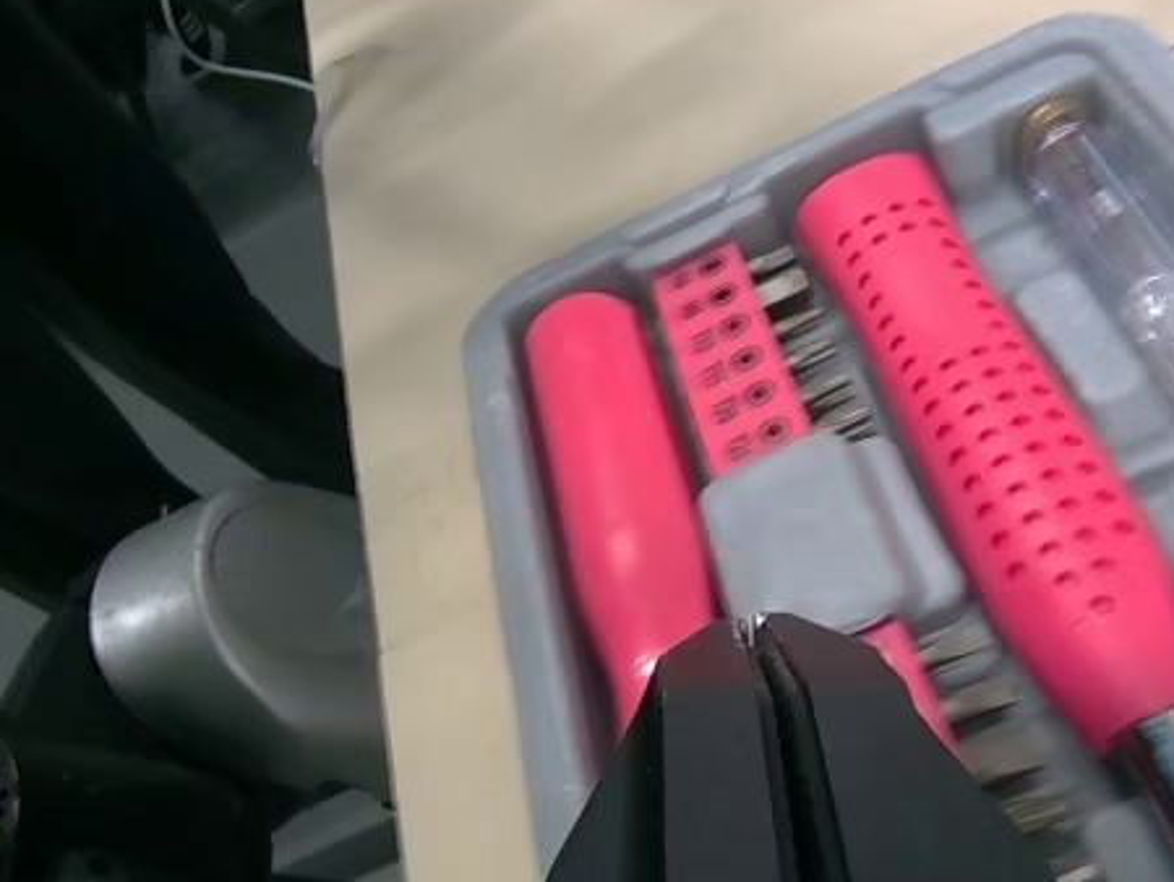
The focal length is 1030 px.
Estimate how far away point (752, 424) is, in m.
0.155
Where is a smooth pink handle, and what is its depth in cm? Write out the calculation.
Location: (1068, 564)
Endpoints: (932, 487), (1077, 411)
Size in pixels = √((1077 - 932)² + (487 - 411)²) = 164 px
Physical size ≈ 2.1 cm
Depth = focal length × physical size / size in pixels = 1030 × 2.1 / 164 = 13.2 cm
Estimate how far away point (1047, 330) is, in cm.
14.9
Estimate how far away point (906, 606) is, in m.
0.132
